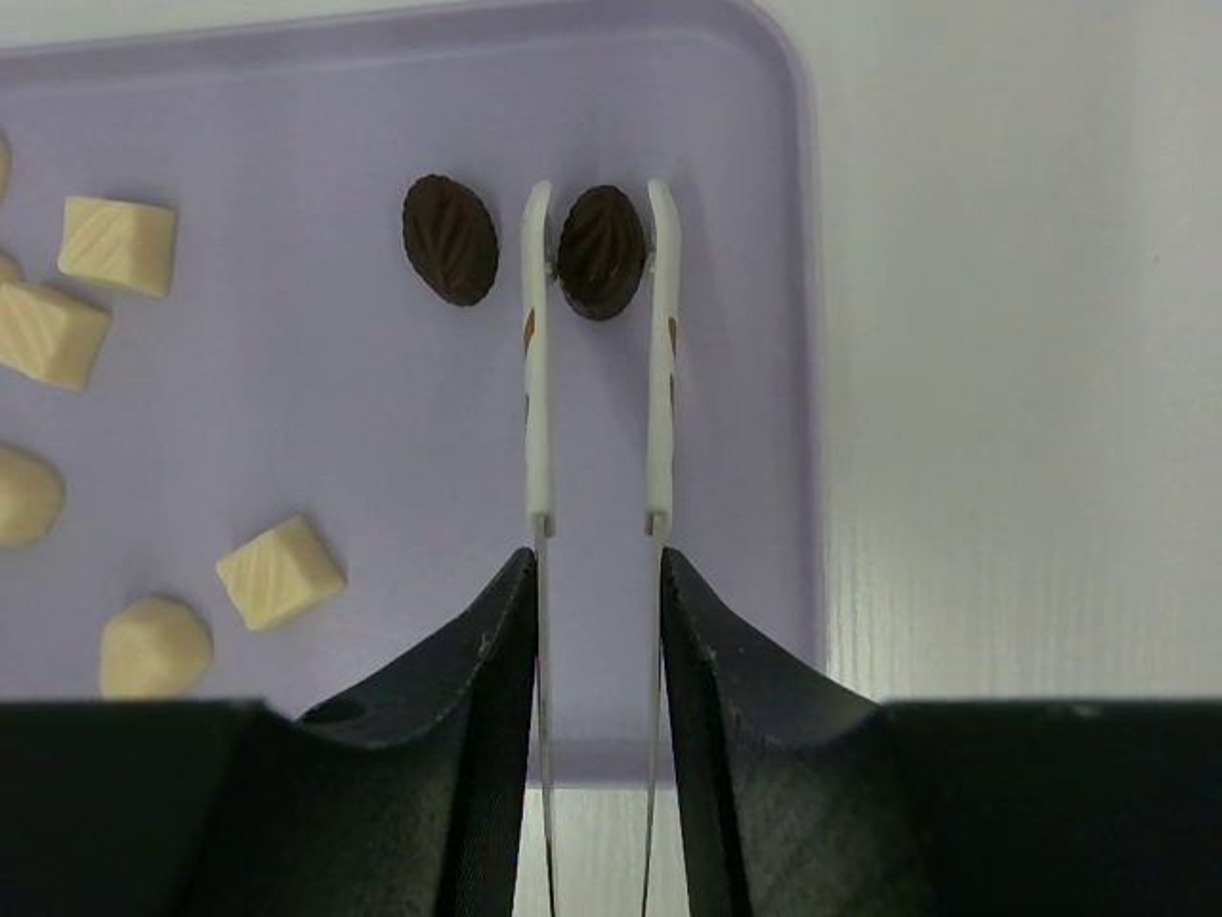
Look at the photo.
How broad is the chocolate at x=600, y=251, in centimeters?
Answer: 2.4 cm
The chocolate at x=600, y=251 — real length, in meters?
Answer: 0.035 m
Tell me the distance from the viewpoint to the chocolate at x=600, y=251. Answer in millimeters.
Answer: 194 mm
